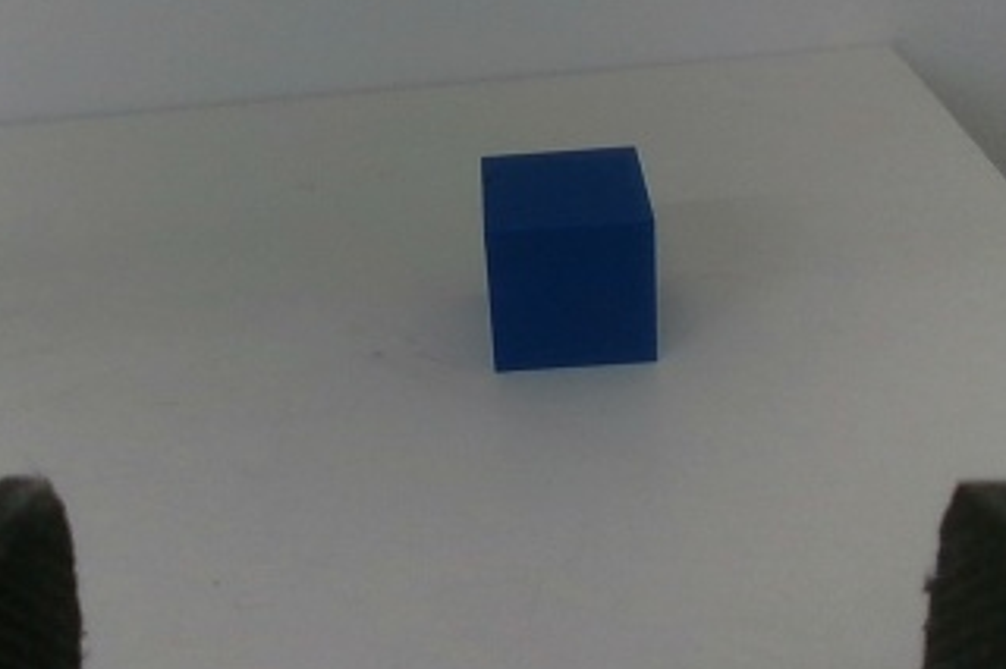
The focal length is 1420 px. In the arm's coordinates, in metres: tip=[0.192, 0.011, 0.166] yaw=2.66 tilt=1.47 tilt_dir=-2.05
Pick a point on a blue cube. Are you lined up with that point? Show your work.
Blue cube: pixel (567, 196)
Spot straight below the gripper: below the picture
Error right in the picture ≈ 0.028 m
Error up in the picture ≈ 0.307 m
Picture right, in the arm's axes = (cos(yaw), sin(yaw)) = (cos(2.66), sin(2.66)) = (-0.886, 0.463)
Picture up, in the arm's axes = (-sin(yaw), cos(yaw)) = (-0.463, -0.886)
Move = error right × picture right + error up × picture up = 0.028 × (-0.886, 0.463) + 0.307 × (-0.463, -0.886) = (-0.167, -0.259) m
Goal = tip + move = (0.192, 0.011) + (-0.167, -0.259) = (0.025, -0.248) m
Length of the move = √((-0.167)² + (-0.259)²) = 0.308 m
Lined up (within 0.02 m)? 0.308 ≥ 0.02, so no
